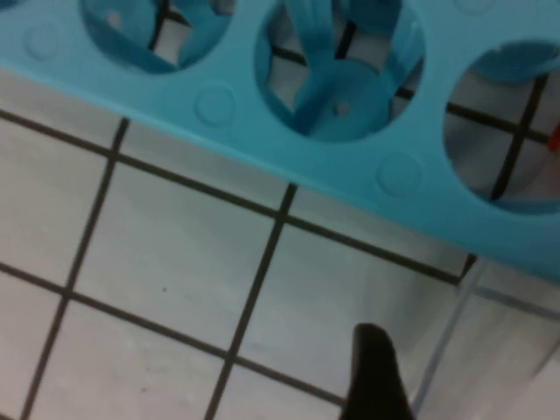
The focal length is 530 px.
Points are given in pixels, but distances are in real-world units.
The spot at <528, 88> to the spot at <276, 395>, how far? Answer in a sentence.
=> The 3D distance between the spot at <528, 88> and the spot at <276, 395> comes to 10.8 centimetres.
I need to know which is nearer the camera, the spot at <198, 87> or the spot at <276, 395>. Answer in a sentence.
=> Of the spot at <198, 87> and the spot at <276, 395>, the shallower in depth is the spot at <198, 87>.
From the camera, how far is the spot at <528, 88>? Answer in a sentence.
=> As far as I can tell, the spot at <528, 88> is 14.2 centimetres from the camera.
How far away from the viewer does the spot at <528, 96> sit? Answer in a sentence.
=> From where the picture was taken, the spot at <528, 96> is about 14.2 centimetres away.
